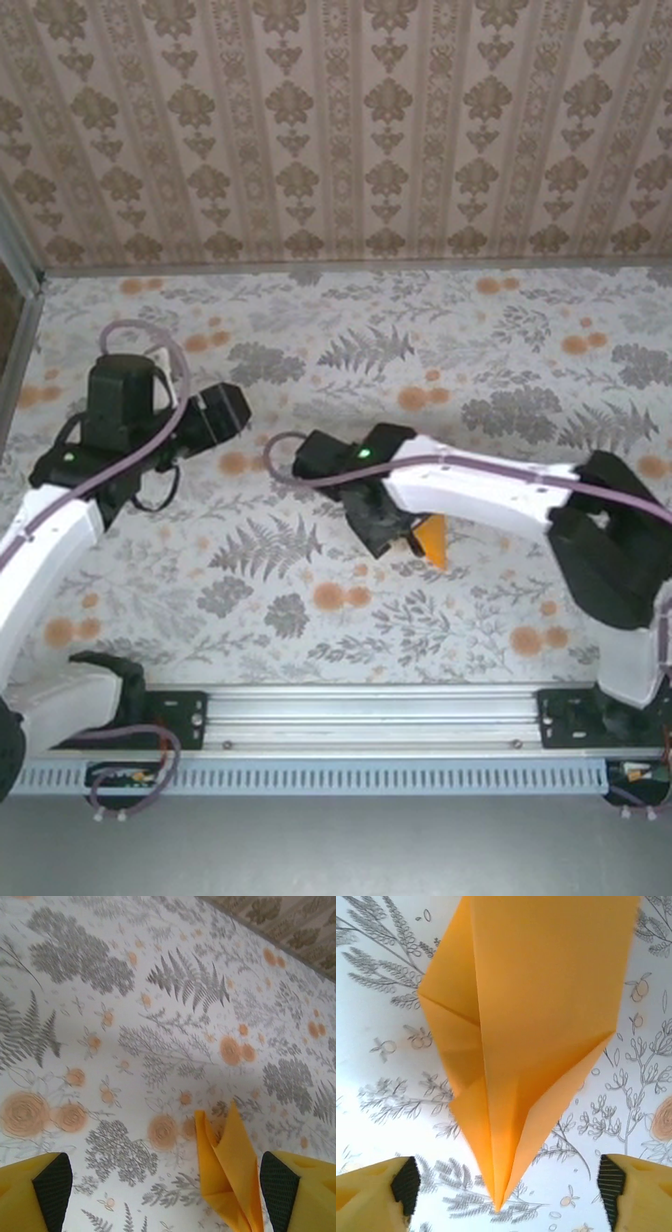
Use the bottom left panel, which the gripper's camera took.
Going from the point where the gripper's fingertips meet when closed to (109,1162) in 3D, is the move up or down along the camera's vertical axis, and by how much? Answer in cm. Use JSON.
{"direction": "down", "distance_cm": 6.4}

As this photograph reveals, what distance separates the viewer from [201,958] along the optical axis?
0.431m

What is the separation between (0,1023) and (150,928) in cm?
24.4

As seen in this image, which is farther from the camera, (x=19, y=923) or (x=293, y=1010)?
(x=293, y=1010)

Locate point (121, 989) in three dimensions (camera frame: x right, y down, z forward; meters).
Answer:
(-0.056, -0.090, 0.329)

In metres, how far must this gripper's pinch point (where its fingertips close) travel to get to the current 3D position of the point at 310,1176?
0.044

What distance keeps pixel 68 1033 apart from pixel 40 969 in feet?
0.237

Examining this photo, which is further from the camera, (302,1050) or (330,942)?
(330,942)

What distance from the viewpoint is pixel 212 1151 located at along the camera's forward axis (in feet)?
1.108

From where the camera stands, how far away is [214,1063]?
38.9 centimetres

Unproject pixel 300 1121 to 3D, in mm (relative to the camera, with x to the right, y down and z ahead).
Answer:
(230, 101, 478)

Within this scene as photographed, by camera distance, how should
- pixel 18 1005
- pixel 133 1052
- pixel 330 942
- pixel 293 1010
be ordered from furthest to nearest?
pixel 330 942 → pixel 293 1010 → pixel 133 1052 → pixel 18 1005

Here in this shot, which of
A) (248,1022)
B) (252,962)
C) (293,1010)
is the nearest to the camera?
(248,1022)

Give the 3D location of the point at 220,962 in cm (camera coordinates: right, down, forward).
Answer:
(8.8, -17.1, 45.8)

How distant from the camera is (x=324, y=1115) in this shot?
0.529 metres

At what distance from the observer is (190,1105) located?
34.6 centimetres

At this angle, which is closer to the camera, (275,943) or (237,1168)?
(237,1168)

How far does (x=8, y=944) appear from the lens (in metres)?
0.264

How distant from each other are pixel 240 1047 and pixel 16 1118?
325 mm

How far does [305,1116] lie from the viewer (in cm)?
49.2

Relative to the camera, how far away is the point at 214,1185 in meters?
0.332

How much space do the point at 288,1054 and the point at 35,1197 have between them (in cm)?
51.1

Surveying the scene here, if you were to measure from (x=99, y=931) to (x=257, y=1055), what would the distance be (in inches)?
11.85

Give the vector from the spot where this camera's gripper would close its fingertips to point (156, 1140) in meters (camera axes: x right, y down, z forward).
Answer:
(-0.013, 0.051, 0.213)

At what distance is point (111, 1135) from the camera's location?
0.277 m

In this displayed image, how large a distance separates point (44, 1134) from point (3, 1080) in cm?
6.0

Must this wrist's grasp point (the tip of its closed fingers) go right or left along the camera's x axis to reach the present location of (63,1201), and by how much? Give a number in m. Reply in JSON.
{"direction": "left", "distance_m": 0.033}
